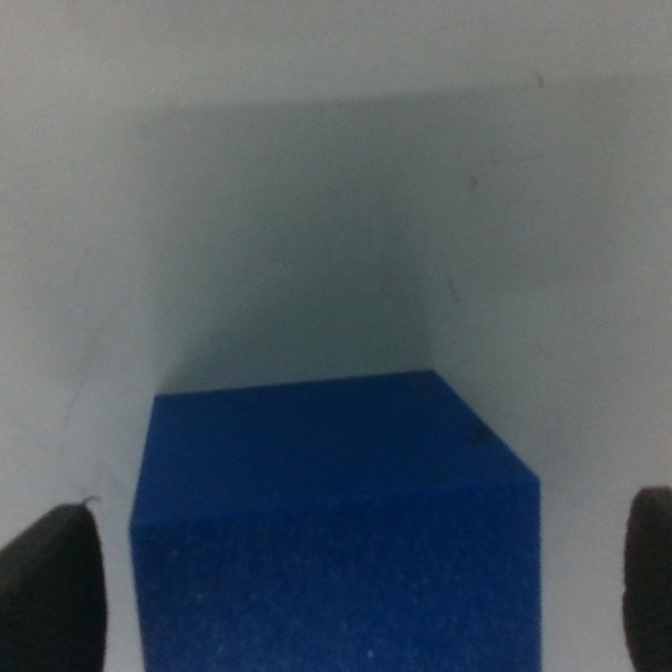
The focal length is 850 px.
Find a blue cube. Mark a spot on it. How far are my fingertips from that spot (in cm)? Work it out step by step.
Where the fingertips would meet: pixel (371, 550), depth ≈ 11.9 cm
Blue cube: pixel (337, 529), depth ≈ 10.6 cm
Ahead = object depth - fingertip depth = 10.6 - 11.9 = -1.3 cm
Right of the fingertips ≈ -0.5 cm
Down from the fingertips ≈ -0.6 cm
Distance = sqrt(ahead^2 + right^2 + down^2) = sqrt((-1.3)^2 + (-0.5)^2 + (-0.6)^2) = 1.5 cm
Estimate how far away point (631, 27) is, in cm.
14.4
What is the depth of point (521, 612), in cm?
11.4
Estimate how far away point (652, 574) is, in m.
0.108
